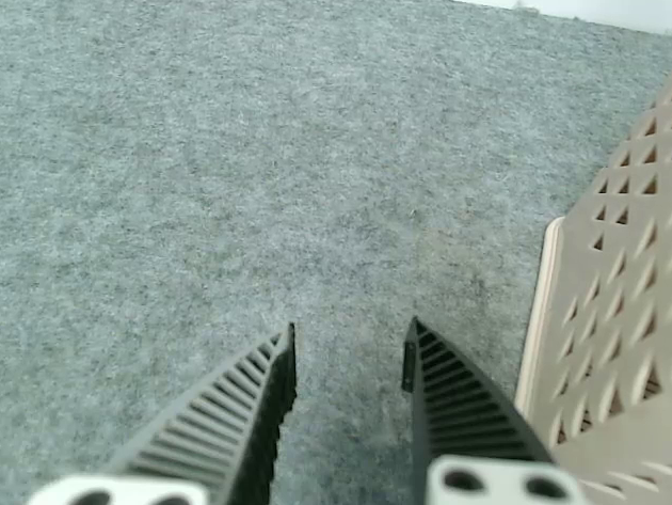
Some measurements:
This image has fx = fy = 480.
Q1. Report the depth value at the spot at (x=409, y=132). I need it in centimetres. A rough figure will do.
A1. Looks like 24 cm.

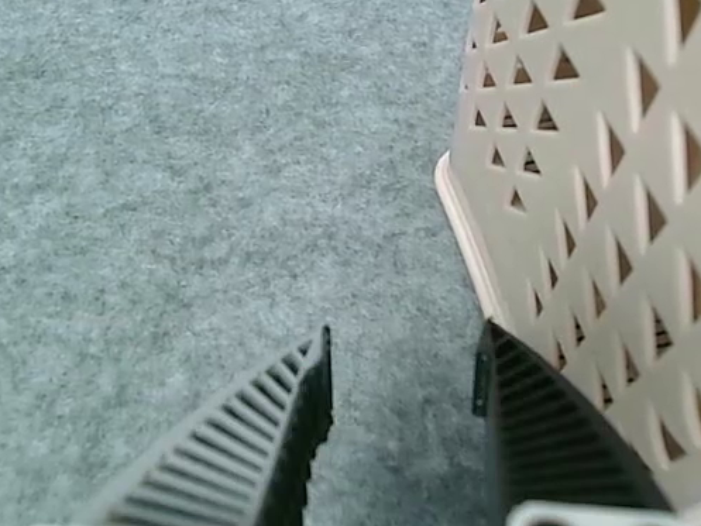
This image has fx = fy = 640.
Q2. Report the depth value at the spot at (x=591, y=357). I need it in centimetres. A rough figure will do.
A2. Looks like 12 cm.

